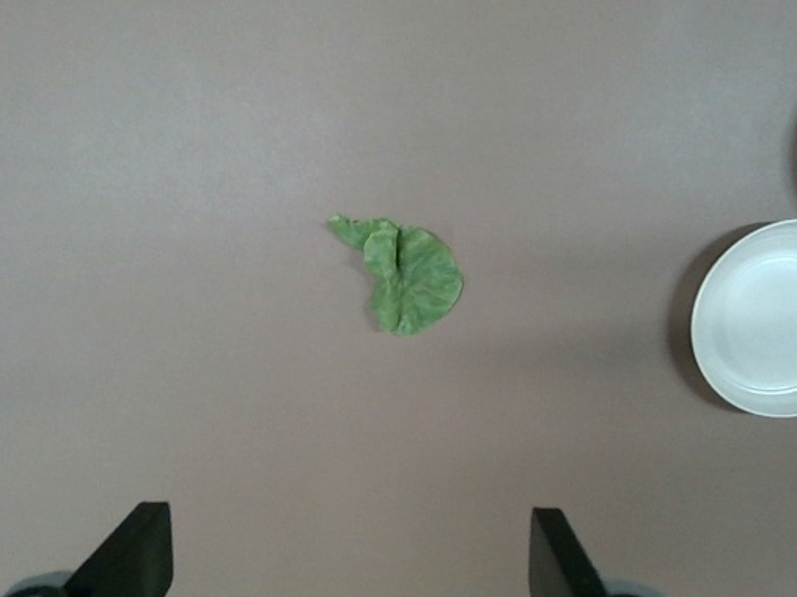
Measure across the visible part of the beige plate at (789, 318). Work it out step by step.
Actual size ≈ 19.8 cm
Edge pixels: (789, 220), (789, 417)
Size in the image = 417 - 220 = 197 px
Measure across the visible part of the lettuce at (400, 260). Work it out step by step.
Actual size ≈ 11.9 cm
Edge pixels: (379, 218), (432, 324)
Size in the image = √((432 - 379)² + (324 - 218)²) = 119 px
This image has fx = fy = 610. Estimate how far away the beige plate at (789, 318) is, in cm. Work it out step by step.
Distance from the camera = focal length · actual size / size in the image = 610 · 19.8 / 197 = 61.3 cm
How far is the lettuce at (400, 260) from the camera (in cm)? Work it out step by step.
Distance from the camera = focal length · actual size / size in the image = 610 · 11.9 / 119 = 61.0 cm
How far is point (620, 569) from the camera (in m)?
0.670
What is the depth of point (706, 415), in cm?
63.6
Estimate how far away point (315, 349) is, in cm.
63.5
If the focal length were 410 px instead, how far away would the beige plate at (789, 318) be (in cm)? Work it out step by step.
Distance from the camera = focal length · actual size / size in the image = 410 · 19.8 / 197 = 41.2 cm
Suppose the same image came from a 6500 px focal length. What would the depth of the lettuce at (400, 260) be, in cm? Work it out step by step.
Distance from the camera = focal length · actual size / size in the image = 6500 · 11.9 / 119 = 650.0 cm
